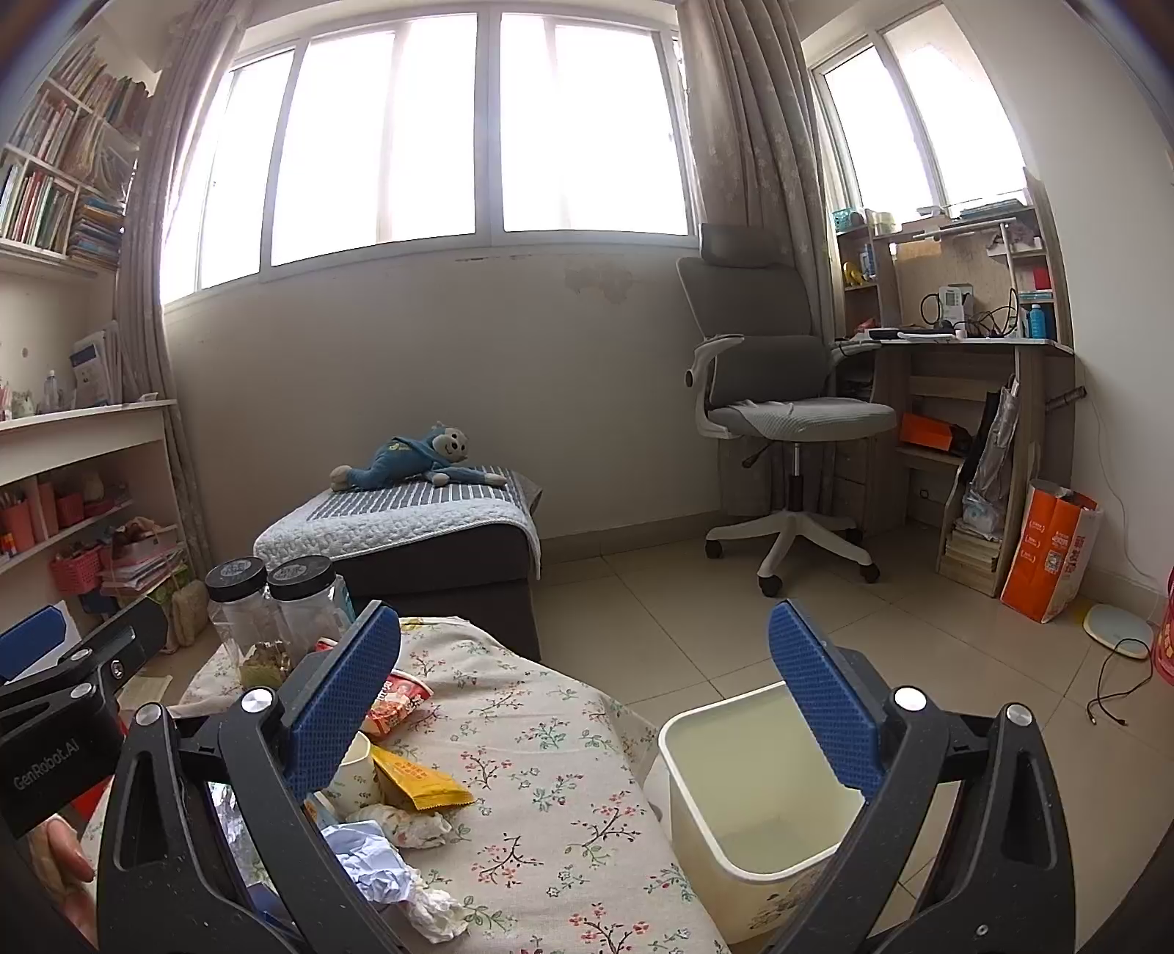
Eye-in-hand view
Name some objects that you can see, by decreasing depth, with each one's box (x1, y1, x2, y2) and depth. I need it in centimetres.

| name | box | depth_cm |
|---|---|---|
| wooden desk | [831, 339, 1075, 596] | 138.0 |
| gray office chair | [677, 224, 896, 597] | 130.1 |
| blue stuffed toy | [330, 423, 507, 491] | 107.8 |
| white plastic bin | [659, 682, 863, 944] | 45.1 |
| clear jar black lid | [268, 555, 336, 601] | 44.9 |
| red snack package | [362, 670, 433, 741] | 42.1 |
| clear jar black lid | [205, 557, 267, 603] | 41.3 |
| yellow snack wrapper | [371, 746, 475, 811] | 28.7 |
| paper cup | [323, 732, 381, 820] | 27.0 |
| crumpled white paper | [347, 804, 453, 849] | 25.6 |

